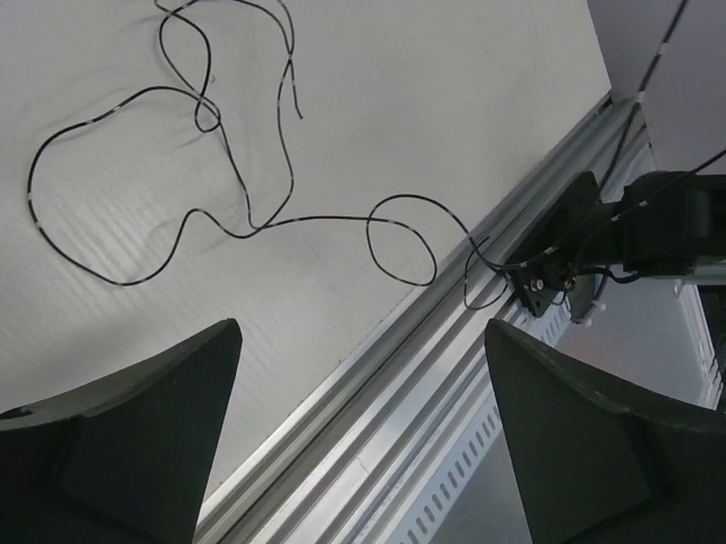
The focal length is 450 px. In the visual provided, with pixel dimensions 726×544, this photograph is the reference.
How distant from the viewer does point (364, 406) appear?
0.318m

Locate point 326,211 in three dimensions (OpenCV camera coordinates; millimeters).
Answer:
(-27, -46, 300)

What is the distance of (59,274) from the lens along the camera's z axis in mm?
206

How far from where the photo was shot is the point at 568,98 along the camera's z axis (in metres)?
0.512

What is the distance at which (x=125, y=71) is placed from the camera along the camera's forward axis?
0.225 meters

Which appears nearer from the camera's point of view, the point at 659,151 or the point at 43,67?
the point at 43,67

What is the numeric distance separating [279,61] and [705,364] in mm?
885

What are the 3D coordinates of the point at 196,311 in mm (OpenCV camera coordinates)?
(-93, 18, 245)

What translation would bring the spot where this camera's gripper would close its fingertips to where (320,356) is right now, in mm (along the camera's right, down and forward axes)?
(-29, 34, 145)

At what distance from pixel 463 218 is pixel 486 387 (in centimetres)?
15.3

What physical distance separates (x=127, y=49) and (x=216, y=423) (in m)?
0.204

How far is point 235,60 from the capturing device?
0.861 feet

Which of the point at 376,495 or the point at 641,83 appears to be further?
the point at 641,83

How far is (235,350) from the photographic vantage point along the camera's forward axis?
5.73 inches

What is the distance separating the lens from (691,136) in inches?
24.01

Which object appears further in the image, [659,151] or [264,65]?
[659,151]

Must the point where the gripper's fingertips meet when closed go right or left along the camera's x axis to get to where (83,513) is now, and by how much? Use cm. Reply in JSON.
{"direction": "left", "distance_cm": 4.3}

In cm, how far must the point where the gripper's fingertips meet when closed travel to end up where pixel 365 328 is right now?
17.1

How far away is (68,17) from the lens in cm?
21.1

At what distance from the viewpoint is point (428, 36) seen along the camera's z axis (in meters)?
0.367

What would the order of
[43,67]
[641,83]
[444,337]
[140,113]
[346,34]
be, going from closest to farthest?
[43,67] → [140,113] → [346,34] → [444,337] → [641,83]

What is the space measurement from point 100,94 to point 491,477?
41.2cm

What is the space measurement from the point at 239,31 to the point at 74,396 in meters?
0.249

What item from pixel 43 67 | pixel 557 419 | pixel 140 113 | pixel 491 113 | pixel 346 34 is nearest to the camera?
pixel 557 419

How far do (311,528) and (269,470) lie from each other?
5.2 centimetres

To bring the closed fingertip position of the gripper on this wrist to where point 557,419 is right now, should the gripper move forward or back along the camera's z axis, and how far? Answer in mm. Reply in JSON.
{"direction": "back", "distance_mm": 54}

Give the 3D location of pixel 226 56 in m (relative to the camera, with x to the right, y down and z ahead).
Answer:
(-0.082, -0.131, 0.259)
